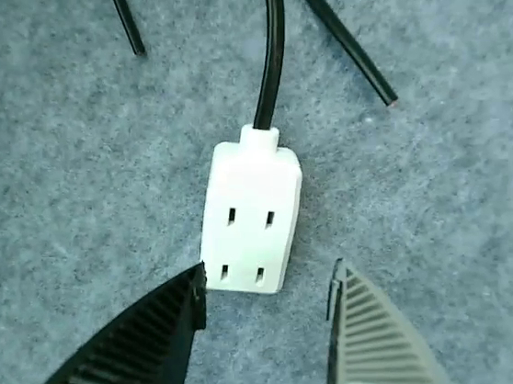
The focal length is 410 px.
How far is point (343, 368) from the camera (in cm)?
8.6
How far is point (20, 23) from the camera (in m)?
0.143
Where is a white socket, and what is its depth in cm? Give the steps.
Location: (252, 213)
Edge pixels: (241, 290), (261, 130)
Apparent size = √((261 − 241)² + (290 − 130)²) = 161 px
Actual size ≈ 5.4 cm
Distance from the camera = focal length × actual size / apparent size = 410 × 5.4 / 161 = 13.8 cm
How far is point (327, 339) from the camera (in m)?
0.170
